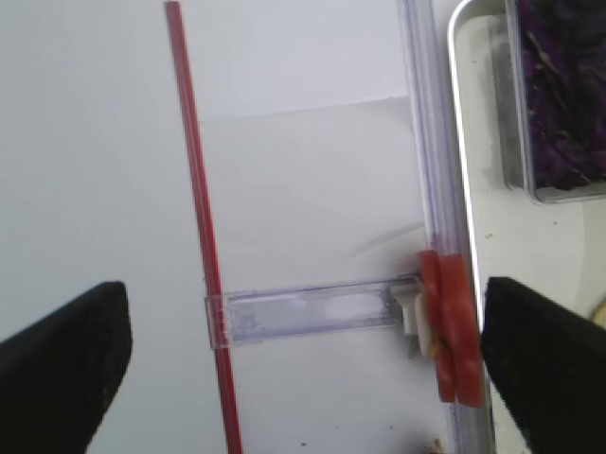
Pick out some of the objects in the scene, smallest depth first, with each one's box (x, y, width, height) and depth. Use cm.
- purple cabbage: [518, 0, 88, 190], 29.4 cm
- clear plastic container: [495, 0, 111, 203], 30.3 cm
- white tray: [449, 0, 157, 454], 33.0 cm
- white paper sheet: [203, 98, 222, 193], 33.4 cm

